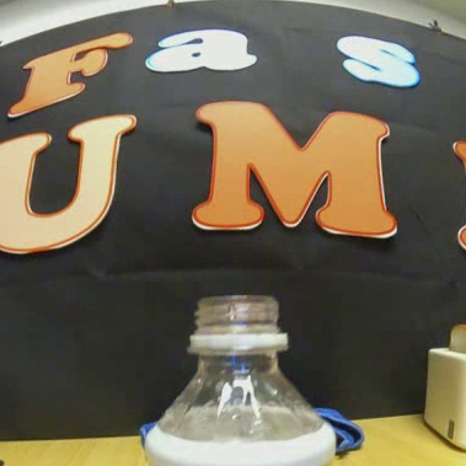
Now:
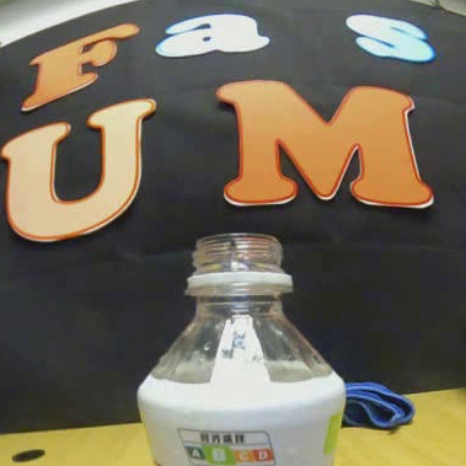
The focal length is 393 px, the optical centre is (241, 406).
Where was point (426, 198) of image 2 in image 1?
[389, 228]
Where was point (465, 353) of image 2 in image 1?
[418, 380]
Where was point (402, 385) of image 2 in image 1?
[353, 410]
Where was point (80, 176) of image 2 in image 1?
[55, 189]
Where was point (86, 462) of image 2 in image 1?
out of view
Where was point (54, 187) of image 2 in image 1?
[29, 199]
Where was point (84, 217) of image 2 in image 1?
[55, 231]
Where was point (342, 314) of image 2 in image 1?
[298, 339]
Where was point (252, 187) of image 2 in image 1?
[220, 211]
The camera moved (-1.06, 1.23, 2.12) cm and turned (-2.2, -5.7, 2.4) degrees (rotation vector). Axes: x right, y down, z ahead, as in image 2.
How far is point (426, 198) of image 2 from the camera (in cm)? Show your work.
Match in image 1: (389, 228)
Lens distortion: too large to triangulate
Estimated depth ≈ 52.5 cm
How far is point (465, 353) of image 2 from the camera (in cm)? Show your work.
Match in image 1: (418, 380)
Lens distortion: too large to triangulate
Estimated depth ≈ 64.1 cm
